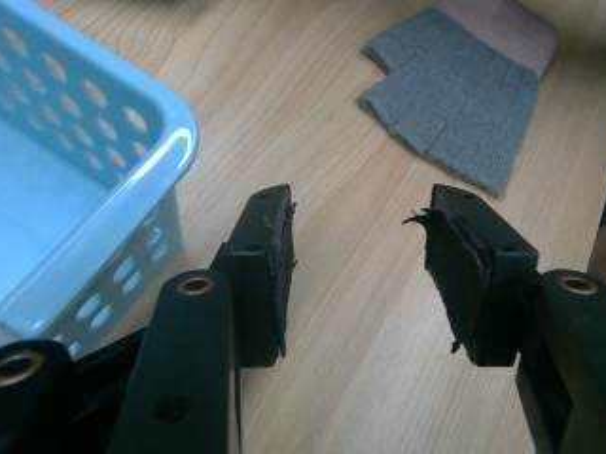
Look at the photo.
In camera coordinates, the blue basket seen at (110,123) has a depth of 13.6 centimetres.
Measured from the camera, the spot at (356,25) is 26.5 centimetres away.
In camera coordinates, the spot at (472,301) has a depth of 7.9 centimetres.
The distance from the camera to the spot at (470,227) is 8.3 centimetres.
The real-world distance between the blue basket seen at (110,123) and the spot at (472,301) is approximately 12.0 centimetres.
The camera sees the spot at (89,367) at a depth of 6.8 centimetres.
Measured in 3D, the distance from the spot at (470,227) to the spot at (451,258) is 0.9 centimetres.
